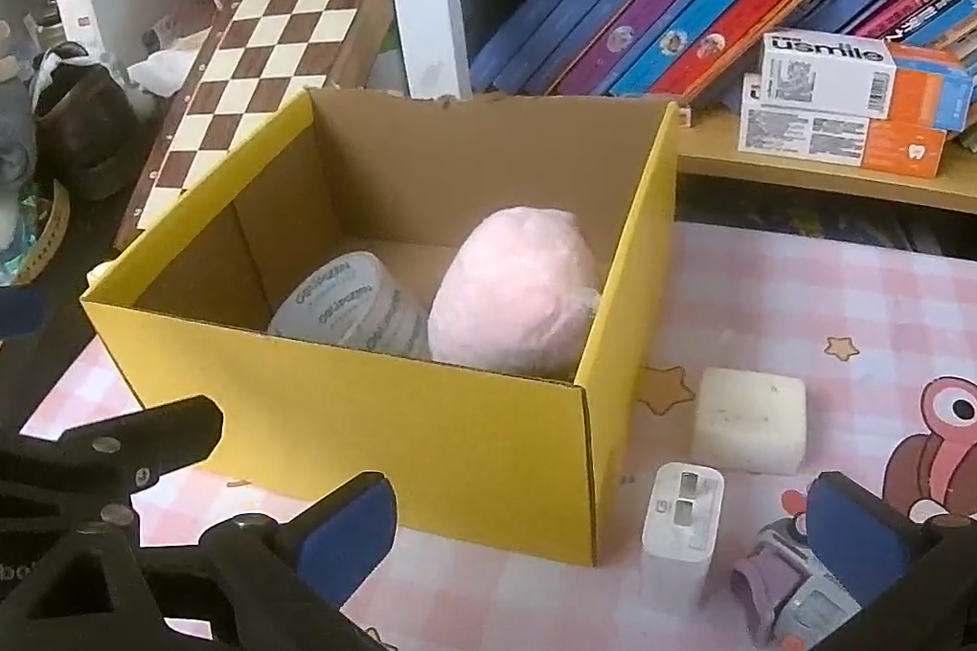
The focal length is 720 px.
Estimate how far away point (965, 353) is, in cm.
38.6
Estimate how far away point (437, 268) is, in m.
0.452
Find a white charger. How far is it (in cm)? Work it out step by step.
Position in the image: (681, 518)
Edge pixels: (643, 529), (714, 544)
Size in pixels = √((714 − 643)² + (544 − 529)²) = 73 px
True size ≈ 2.7 cm
Distance from the camera = focal length × true size ÷ size in pixels = 720 × 2.7 ÷ 73 = 26.6 cm
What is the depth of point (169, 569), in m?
0.072
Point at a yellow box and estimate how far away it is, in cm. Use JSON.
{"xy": [485, 458], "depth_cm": 25.4}
